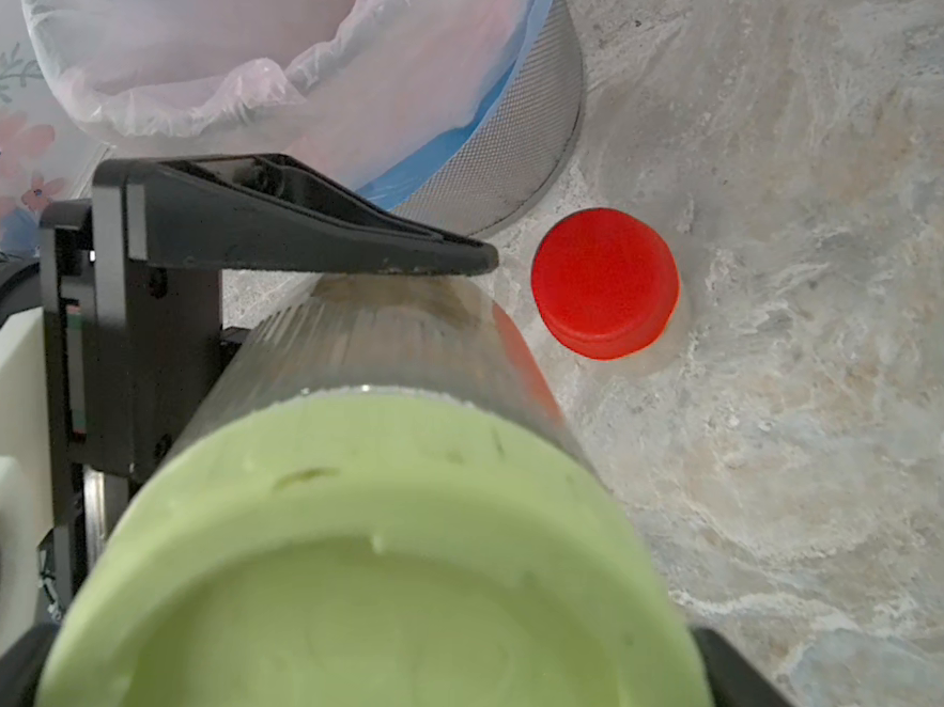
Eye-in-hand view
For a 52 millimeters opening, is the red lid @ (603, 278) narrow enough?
no
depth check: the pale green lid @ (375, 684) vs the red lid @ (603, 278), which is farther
the red lid
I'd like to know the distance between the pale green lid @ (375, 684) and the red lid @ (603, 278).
30.0 centimeters
